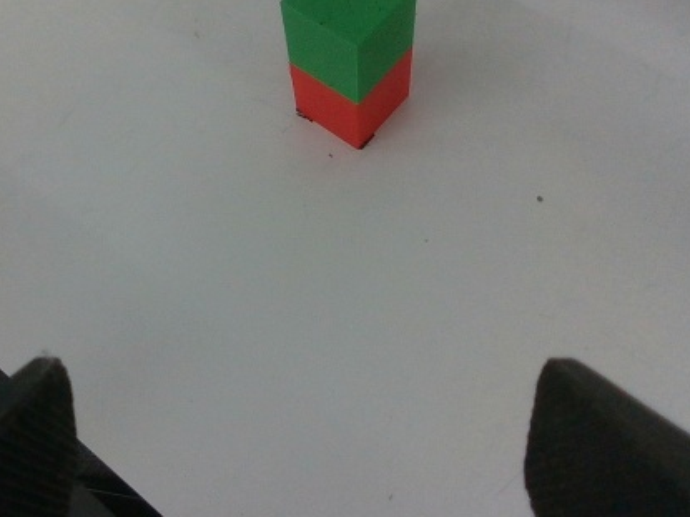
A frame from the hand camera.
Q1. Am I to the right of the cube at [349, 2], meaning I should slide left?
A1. No.

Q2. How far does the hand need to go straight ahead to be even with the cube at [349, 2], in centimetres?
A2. 29.2 centimetres.

